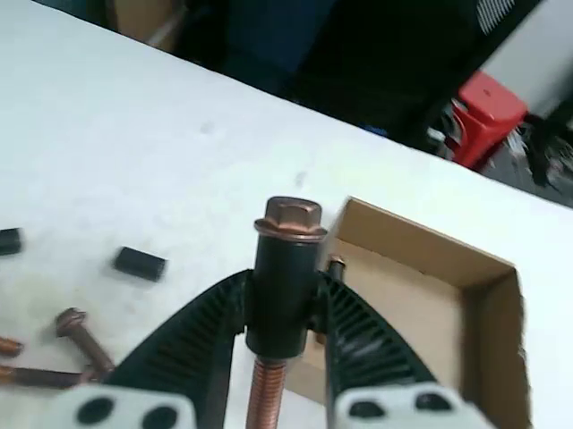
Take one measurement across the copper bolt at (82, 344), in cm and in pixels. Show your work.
Actual span ~ 4.4 cm
Edges: (64, 311), (98, 373)
Span in the image = sqrt((98 - 64)**2 + (373 - 311)**2) = 71 px
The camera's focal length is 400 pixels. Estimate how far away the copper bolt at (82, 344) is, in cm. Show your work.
Distance from the camera = focal length * actual span / span in the image = 400 * 4.4 / 71 = 24.8 cm
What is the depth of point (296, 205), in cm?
11.0
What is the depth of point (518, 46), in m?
1.698
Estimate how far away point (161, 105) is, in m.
0.418
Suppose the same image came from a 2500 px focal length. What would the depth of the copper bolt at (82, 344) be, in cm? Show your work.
Distance from the camera = focal length * actual span / span in the image = 2500 * 4.4 / 71 = 154.9 cm
